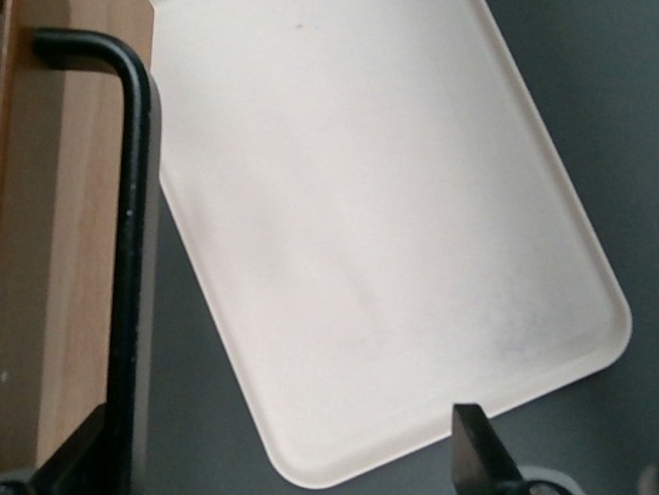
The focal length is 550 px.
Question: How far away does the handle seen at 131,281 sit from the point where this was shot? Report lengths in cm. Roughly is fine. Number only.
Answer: 13

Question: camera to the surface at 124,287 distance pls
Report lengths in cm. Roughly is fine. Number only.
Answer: 13

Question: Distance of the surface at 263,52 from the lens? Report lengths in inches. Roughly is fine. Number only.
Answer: 16

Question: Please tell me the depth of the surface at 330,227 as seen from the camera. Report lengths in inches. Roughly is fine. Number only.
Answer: 16

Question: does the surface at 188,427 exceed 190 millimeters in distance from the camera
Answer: yes

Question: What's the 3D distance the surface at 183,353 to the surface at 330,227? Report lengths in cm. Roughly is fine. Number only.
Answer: 14

